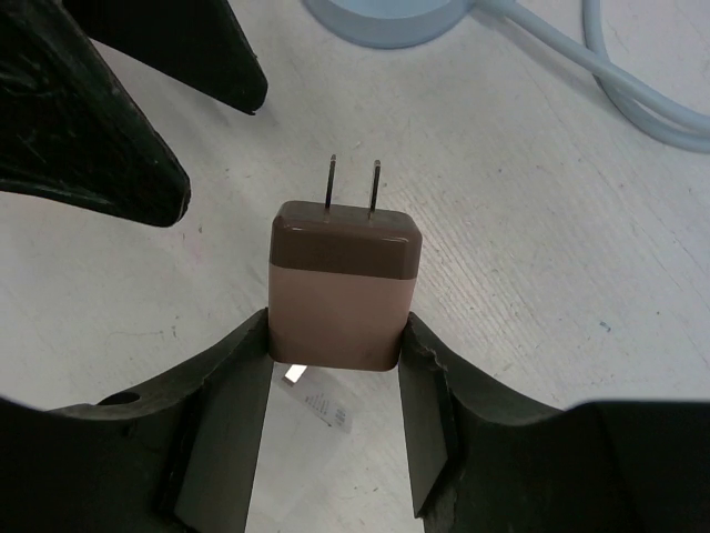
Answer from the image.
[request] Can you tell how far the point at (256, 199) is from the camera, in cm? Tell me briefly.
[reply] The distance between the lens and the point at (256, 199) is 22.8 centimeters.
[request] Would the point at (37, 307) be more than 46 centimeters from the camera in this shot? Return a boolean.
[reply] False
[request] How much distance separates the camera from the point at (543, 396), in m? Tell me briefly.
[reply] The range from the camera to the point at (543, 396) is 0.226 meters.
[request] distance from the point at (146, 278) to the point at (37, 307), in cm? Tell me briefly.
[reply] Measured in 3D, the distance from the point at (146, 278) to the point at (37, 307) is 6.5 centimeters.
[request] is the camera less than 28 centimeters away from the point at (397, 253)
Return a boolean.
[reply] True
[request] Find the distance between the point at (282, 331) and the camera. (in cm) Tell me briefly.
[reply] From the lens, the point at (282, 331) is about 12.4 centimeters away.
